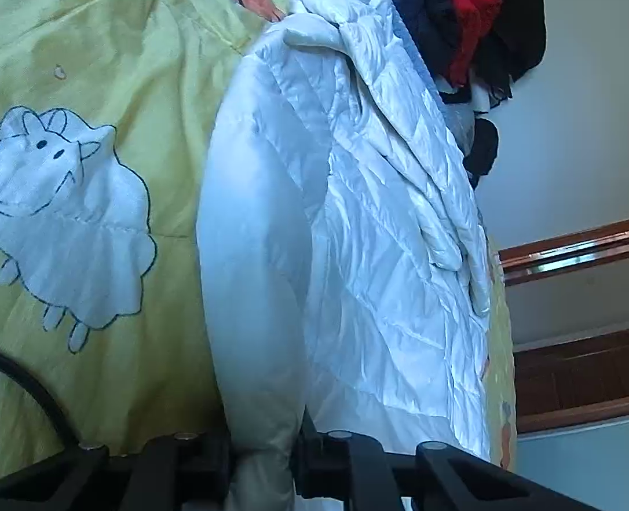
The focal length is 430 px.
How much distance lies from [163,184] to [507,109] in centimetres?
234.4

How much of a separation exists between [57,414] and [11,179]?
67 mm

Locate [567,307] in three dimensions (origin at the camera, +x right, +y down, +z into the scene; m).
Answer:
(2.263, 0.382, 3.387)

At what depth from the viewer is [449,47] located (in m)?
1.541

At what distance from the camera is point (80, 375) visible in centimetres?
10.4

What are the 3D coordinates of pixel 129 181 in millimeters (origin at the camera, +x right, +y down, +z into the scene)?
(-60, -26, 133)

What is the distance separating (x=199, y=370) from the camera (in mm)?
140

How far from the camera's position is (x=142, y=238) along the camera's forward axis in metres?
0.132

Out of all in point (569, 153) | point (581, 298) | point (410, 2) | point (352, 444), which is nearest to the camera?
point (352, 444)

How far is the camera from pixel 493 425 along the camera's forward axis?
64.6 cm

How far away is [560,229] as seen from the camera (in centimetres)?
224.5

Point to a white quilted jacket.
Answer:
[382,250]

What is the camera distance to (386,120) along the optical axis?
356 mm

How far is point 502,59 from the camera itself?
1674mm

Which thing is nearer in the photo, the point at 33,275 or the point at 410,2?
the point at 33,275

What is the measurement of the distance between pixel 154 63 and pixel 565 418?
5.703 feet

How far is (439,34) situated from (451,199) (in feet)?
4.642

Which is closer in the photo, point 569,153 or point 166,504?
point 166,504
